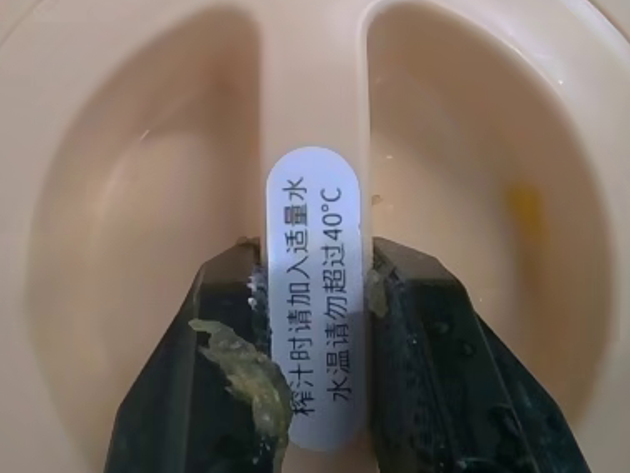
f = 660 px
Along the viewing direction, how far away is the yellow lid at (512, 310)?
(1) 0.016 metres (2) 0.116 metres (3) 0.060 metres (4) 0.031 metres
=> (2)
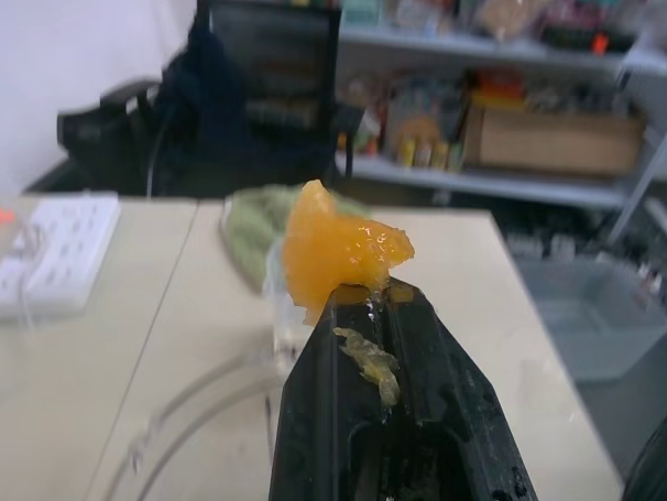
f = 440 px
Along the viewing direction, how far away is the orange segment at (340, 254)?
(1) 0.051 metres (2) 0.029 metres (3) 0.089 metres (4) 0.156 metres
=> (3)
